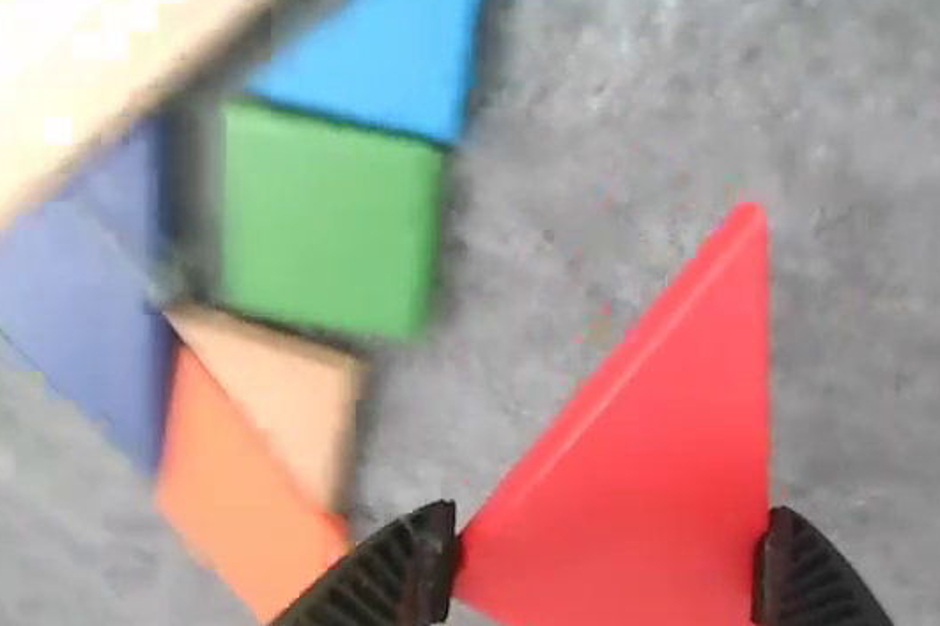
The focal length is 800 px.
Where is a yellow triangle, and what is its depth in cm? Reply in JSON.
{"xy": [296, 386], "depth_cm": 15.8}
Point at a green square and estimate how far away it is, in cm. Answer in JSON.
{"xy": [331, 206], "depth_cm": 14.2}
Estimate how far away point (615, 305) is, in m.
0.162
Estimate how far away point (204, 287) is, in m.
0.157
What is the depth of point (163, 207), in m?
0.146
